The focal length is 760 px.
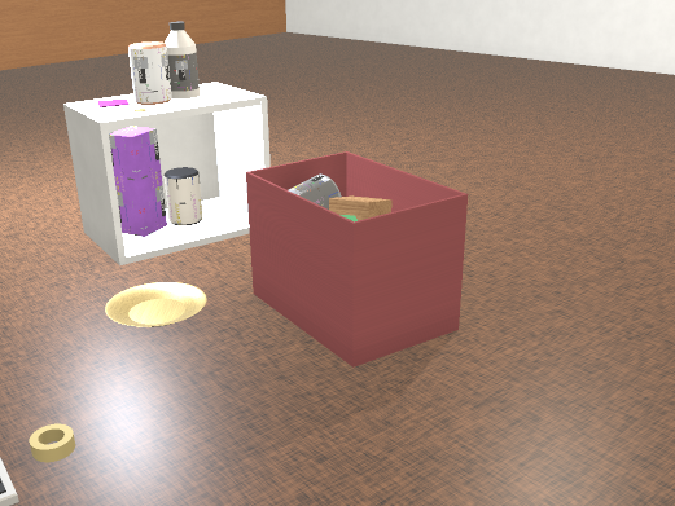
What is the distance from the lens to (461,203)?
1.10m

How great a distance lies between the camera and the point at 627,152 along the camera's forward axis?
2.11 meters

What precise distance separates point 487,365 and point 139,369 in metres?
0.50

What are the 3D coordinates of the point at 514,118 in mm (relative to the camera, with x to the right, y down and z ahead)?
(565, -429, 2503)

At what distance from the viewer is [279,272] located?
3.976 feet

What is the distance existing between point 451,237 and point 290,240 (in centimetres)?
23.9

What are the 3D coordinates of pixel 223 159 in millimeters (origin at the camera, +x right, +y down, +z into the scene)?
(-259, -212, 1712)

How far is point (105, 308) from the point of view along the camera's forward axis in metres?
1.22

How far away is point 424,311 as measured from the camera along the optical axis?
44.54 inches

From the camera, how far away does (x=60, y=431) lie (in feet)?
2.99

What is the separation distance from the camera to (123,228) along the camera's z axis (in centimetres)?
155.6

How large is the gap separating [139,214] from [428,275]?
0.68 meters

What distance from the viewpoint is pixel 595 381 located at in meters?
1.05
